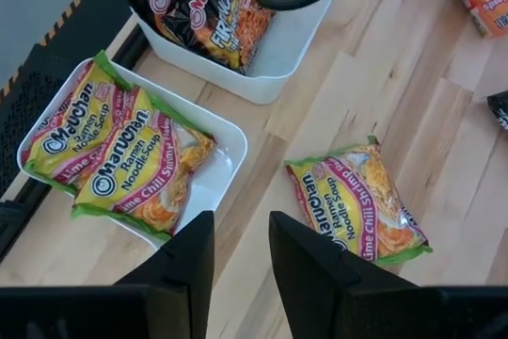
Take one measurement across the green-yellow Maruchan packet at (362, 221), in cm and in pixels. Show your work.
True span ~ 13.0 cm
Endpoints: (328, 154), (384, 264)
Span in pixels = sqrt((384 - 328)**2 + (264 - 154)**2) = 123 px
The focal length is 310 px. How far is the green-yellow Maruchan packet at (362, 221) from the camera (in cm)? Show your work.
Distance = focal length * true span / span in pixels = 310 * 13.0 / 123 = 32.8 cm
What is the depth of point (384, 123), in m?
0.383
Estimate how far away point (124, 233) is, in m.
0.354
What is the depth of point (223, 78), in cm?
36.3
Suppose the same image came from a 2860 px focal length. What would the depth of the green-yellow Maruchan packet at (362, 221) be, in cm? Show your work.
Distance = focal length * true span / span in pixels = 2860 * 13.0 / 123 = 302.3 cm
